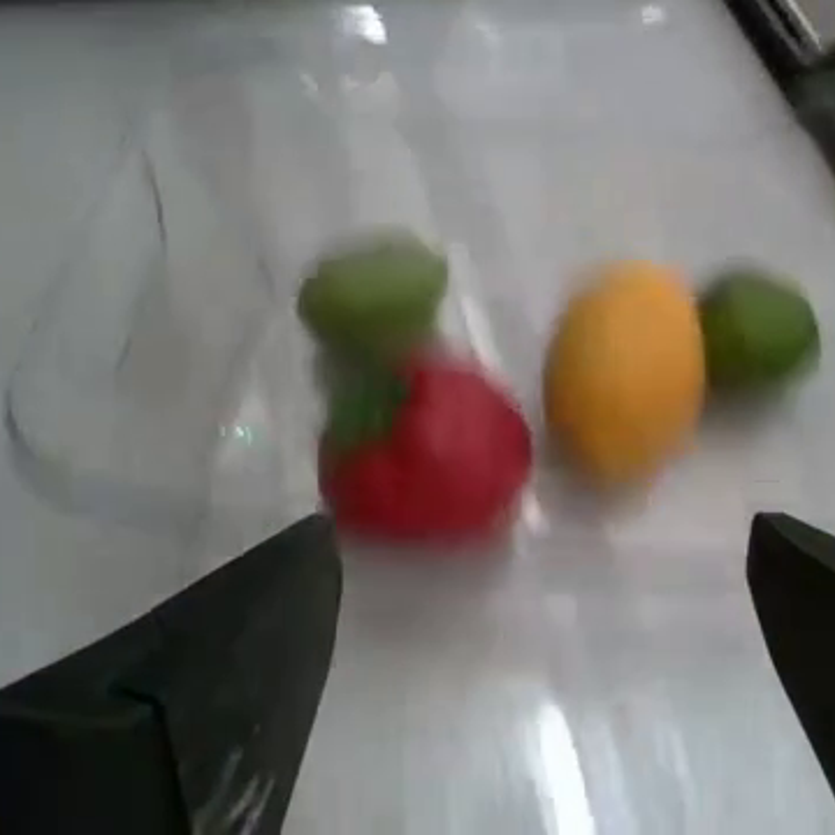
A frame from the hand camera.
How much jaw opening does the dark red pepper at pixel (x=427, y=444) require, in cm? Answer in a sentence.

The estimated width of the dark red pepper at pixel (x=427, y=444) is 6.5 cm.

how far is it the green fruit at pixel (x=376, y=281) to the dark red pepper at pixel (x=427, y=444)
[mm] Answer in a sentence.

Going straight from the green fruit at pixel (x=376, y=281) to the dark red pepper at pixel (x=427, y=444) covers 82 mm.

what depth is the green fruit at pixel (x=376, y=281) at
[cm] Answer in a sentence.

The camera sees the green fruit at pixel (x=376, y=281) at a depth of 27.6 cm.

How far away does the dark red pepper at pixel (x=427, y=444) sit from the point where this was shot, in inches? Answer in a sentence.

Looking through the camera, the dark red pepper at pixel (x=427, y=444) is about 8.8 in away.

